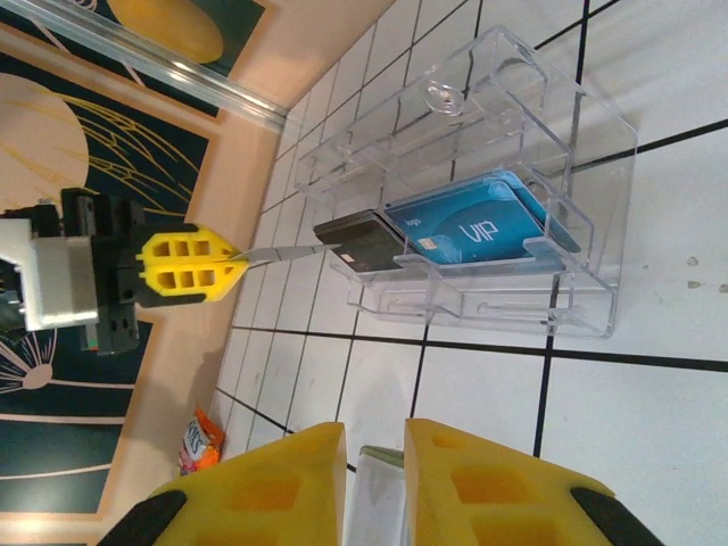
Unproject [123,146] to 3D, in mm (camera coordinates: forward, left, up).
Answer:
(757, 408, 223)

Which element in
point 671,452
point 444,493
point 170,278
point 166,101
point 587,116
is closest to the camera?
point 444,493

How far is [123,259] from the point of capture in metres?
0.264

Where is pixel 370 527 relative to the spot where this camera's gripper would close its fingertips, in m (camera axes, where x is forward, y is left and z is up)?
(0.194, -0.002, -0.126)

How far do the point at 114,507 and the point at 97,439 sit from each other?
0.114m

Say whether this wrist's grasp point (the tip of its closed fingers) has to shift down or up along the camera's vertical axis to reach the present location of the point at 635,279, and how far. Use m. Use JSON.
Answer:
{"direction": "up", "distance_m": 0.034}

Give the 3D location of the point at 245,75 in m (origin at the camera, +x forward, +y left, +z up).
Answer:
(0.797, 0.212, 0.361)

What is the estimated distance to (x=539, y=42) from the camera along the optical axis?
29.2cm

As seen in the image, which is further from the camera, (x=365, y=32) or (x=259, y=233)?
(x=259, y=233)

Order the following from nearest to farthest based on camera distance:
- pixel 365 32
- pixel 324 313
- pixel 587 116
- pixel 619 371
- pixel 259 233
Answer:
1. pixel 619 371
2. pixel 587 116
3. pixel 324 313
4. pixel 365 32
5. pixel 259 233

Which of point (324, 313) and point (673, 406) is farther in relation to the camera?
point (324, 313)

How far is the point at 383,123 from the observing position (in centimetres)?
45.6

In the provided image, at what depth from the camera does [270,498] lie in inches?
2.80

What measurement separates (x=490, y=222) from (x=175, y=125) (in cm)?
75.8

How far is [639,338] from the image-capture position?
189mm

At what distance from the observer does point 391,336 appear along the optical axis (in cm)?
34.5

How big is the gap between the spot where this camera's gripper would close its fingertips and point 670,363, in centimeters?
14.6

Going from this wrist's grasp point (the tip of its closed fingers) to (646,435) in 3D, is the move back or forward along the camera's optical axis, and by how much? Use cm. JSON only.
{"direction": "forward", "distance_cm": 8.3}

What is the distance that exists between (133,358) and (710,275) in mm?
779

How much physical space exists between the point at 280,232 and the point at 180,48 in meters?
0.396

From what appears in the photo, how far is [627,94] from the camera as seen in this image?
22.6 centimetres

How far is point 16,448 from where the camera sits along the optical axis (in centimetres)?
65.4

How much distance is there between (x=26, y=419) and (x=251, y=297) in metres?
0.377

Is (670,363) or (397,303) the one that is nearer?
(670,363)

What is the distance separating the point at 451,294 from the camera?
0.297m

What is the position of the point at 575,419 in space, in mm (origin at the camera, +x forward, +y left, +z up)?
(203, -96, -64)

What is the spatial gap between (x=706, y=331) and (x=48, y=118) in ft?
2.861
